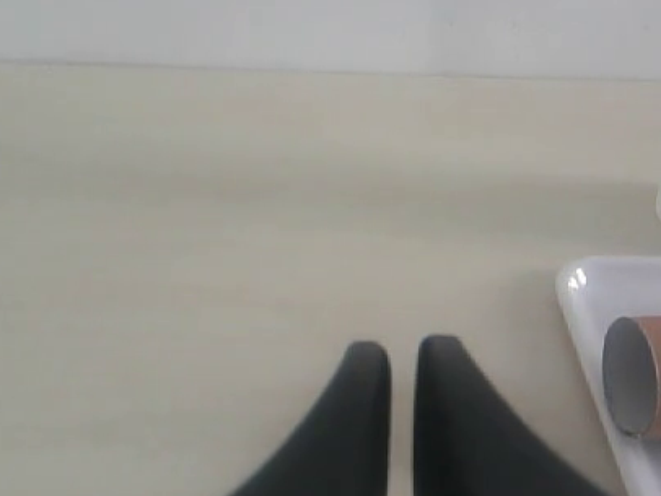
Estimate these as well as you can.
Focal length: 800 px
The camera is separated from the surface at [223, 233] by 482 mm.
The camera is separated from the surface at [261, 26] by 663 mm.
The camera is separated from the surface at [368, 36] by 663 mm.
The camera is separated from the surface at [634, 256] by 458 mm.
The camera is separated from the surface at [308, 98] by 641 mm.
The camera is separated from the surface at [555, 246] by 466 mm.
